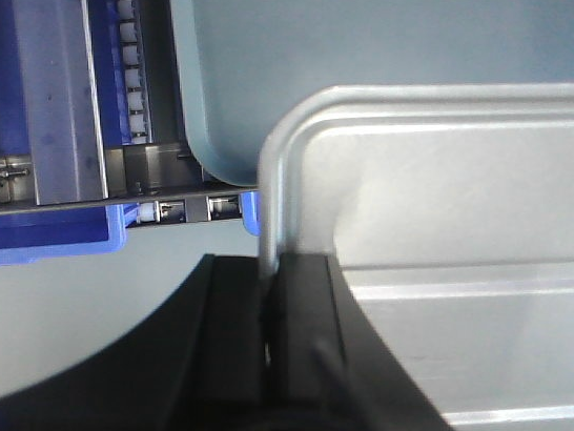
* **the surface at column 430, row 267 depth from viewpoint:** 15.1 cm
* **distance from camera to the surface at column 328, row 107:** 12.5 cm
* **sensor-to-surface at column 558, row 49 distance:** 32.3 cm
* **depth at the surface at column 412, row 307:** 15.6 cm
* **front-most of the surface at column 290, row 366, the surface at column 564, row 321:** The surface at column 290, row 366
